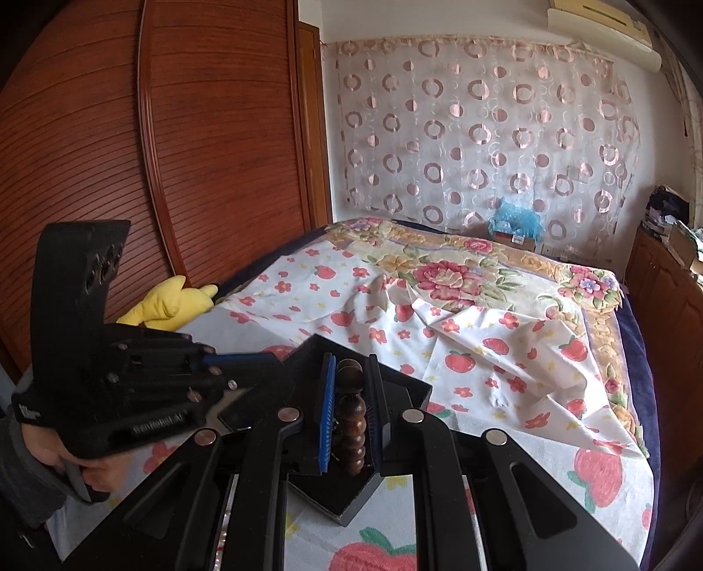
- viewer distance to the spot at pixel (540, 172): 1.335 metres
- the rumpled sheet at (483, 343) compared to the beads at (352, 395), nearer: the beads
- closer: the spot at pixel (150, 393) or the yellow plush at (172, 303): the spot at pixel (150, 393)
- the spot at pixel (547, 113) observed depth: 1.072 metres
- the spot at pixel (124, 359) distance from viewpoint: 0.119 metres
